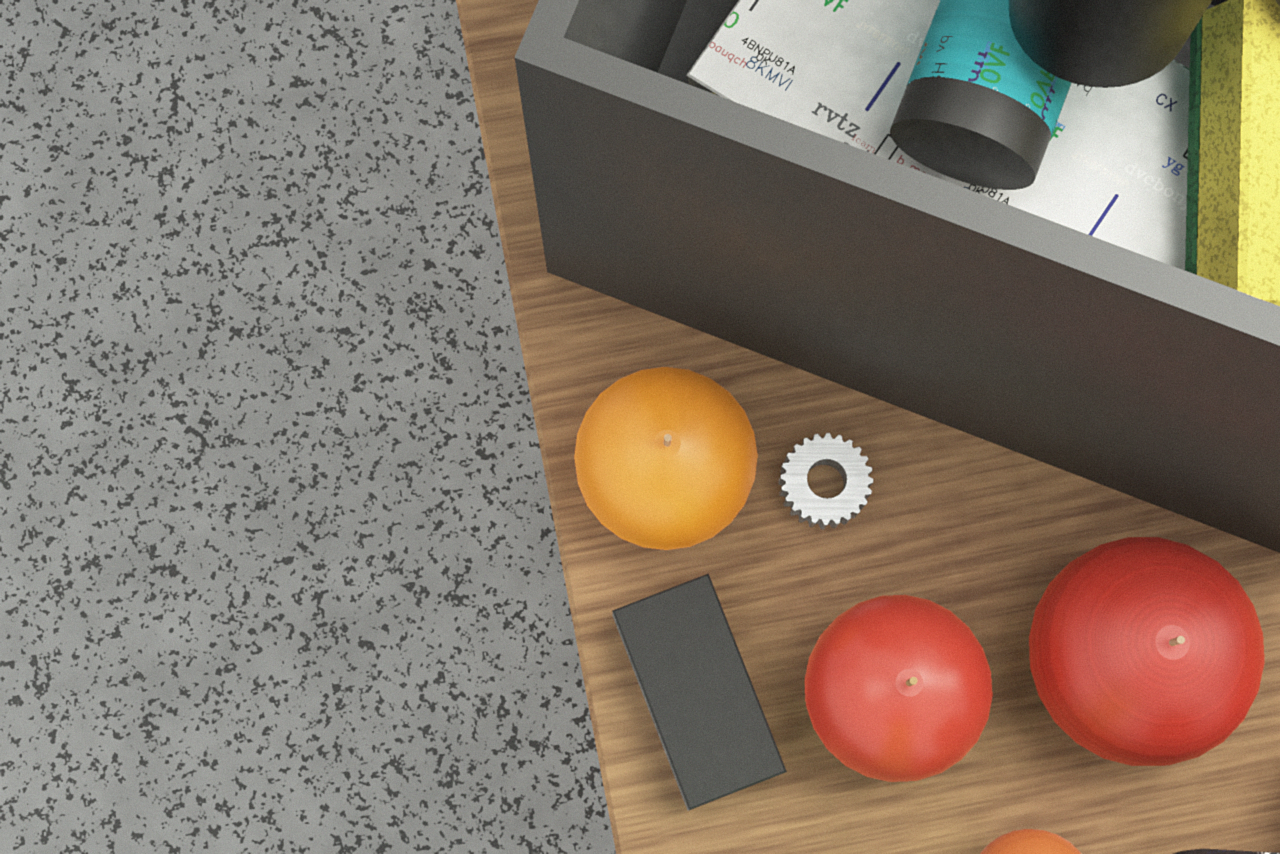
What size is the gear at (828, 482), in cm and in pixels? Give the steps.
Physical size: about 3.1 cm
Endpoints: (785, 463), (865, 499)
Size in the image = sqrt((865 - 785)^2 + (499 - 463)^2) = 88 px
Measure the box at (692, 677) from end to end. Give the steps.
Physical size: about 7.3 cm
Endpoints: (660, 592), (737, 791)
Size in the image = sqrt((737 - 660)^2 + (791 - 592)^2) = 213 px
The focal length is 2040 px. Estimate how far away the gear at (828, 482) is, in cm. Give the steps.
Distance = focal length * physical size / size in the image = 2040 * 3.1 / 88 = 71.9 cm
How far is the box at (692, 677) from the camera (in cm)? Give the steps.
Distance = focal length * physical size / size in the image = 2040 * 7.3 / 213 = 69.9 cm
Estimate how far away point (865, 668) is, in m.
0.679
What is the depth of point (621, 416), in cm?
69.6
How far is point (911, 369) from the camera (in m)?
0.695
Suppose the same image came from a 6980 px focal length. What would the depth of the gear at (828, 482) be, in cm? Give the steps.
Distance = focal length * physical size / size in the image = 6980 * 3.1 / 88 = 245.9 cm
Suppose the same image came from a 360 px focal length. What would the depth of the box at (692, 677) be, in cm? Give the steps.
Distance = focal length * physical size / size in the image = 360 * 7.3 / 213 = 12.3 cm
